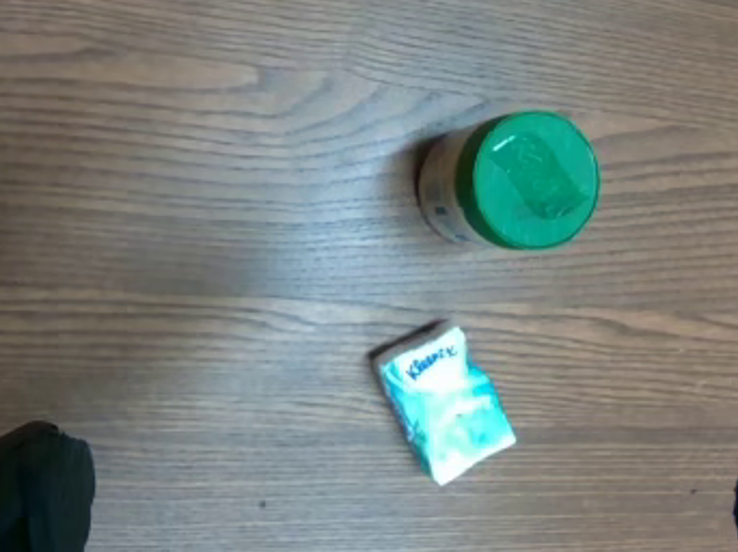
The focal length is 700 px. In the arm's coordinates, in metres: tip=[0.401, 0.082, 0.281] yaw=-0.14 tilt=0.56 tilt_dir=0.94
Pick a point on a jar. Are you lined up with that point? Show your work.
Jar: at (516, 182)
Where the gripper would land: (246, 293)
Offset right in the picture ≈ 0.113 m
Offset up in the picture ≈ 0.056 m
Picture right, in the arm's axes = (cos(yaw), sin(yaw)) = (cos(-0.14), sin(-0.14)) = (0.990, -0.140)
Picture up, in the arm's axes = (-sin(yaw), cos(yaw)) = (0.140, 0.990)
Move = offset right · picture right + offset up · picture up = 0.113 · (0.990, -0.140) + 0.056 · (0.140, 0.990) = (0.120, 0.040) m
Goal = tip + move = (0.401, 0.082) + (0.120, 0.040) = (0.521, 0.122) m
Distance to move = √(0.120² + 0.040²) = 0.126 m
Lined up (within 0.02 m)? 0.126 ≥ 0.02, so no
